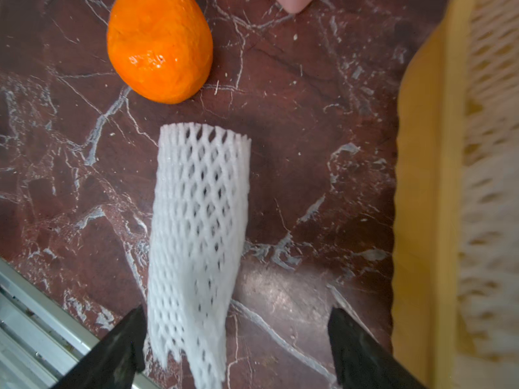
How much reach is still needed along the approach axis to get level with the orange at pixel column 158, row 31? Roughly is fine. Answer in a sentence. The orange at pixel column 158, row 31 is 0.08 meters ahead.
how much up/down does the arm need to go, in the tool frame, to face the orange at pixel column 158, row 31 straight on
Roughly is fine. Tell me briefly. 0.11 meters up in the tool frame.
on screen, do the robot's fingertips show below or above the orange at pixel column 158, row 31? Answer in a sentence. In the picture, the robot's fingertips are below the orange at pixel column 158, row 31.
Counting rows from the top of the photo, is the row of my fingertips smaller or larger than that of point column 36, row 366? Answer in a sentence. The row number is smaller for the fingertips.
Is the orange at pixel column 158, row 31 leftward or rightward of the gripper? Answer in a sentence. I'd say left.
